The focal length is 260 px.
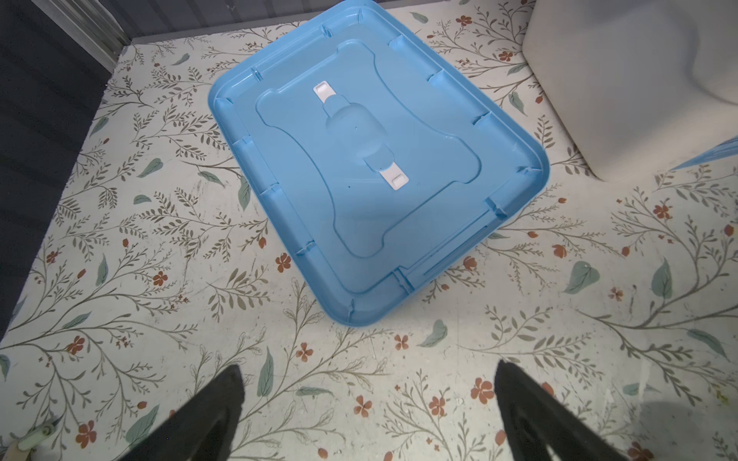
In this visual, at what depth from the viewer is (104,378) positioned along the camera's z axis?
0.764 ft

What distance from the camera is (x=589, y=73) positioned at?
21.2cm

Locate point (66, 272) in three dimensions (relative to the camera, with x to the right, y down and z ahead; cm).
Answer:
(-32.1, 4.1, 27.4)

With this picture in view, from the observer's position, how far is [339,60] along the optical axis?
1.064 ft

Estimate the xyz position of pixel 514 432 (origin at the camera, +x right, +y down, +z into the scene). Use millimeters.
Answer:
(47, 61, 84)

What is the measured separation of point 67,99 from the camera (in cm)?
36.4

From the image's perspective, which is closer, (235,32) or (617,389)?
(617,389)

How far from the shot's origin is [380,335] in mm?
220

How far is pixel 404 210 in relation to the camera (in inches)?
9.79

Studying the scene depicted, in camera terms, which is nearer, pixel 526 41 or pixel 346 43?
pixel 526 41

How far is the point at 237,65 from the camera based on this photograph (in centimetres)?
32.2

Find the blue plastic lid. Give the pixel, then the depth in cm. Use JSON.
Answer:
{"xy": [379, 160], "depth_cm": 26.9}

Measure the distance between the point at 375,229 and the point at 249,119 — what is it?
0.662 ft

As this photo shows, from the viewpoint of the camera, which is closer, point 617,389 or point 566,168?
point 617,389

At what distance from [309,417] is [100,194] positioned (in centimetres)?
33.5

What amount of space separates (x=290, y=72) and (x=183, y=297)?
270mm

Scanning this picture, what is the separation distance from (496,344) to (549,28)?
26.7cm

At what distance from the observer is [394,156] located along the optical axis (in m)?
0.270
